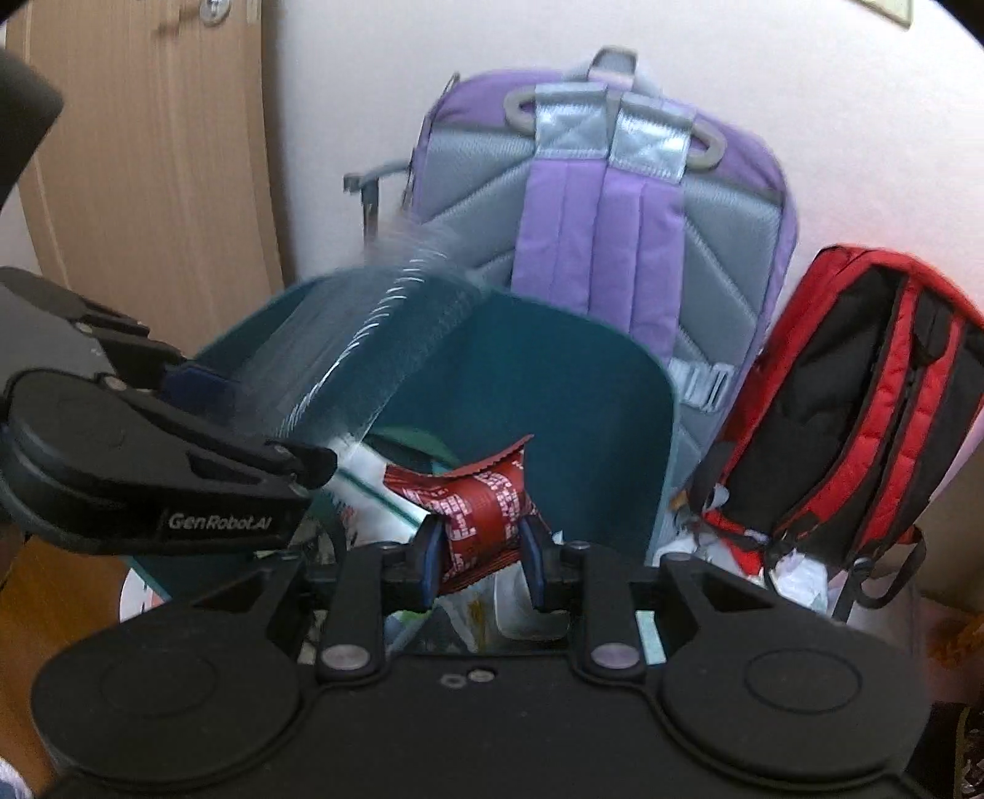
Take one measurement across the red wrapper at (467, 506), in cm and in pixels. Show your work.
Actual size ≈ 3.6 cm
Opposite edges: (459, 467), (482, 577)
Size in the image = √((482 - 459)² + (577 - 467)²) = 112 px
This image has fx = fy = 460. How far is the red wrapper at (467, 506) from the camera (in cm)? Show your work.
Depth = focal length · actual size / size in the image = 460 · 3.6 / 112 = 14.8 cm
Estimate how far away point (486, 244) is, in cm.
34.0
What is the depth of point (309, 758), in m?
0.038
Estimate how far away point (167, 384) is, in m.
0.148
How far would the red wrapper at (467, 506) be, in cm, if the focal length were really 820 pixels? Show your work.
Depth = focal length · actual size / size in the image = 820 · 3.6 / 112 = 26.4 cm
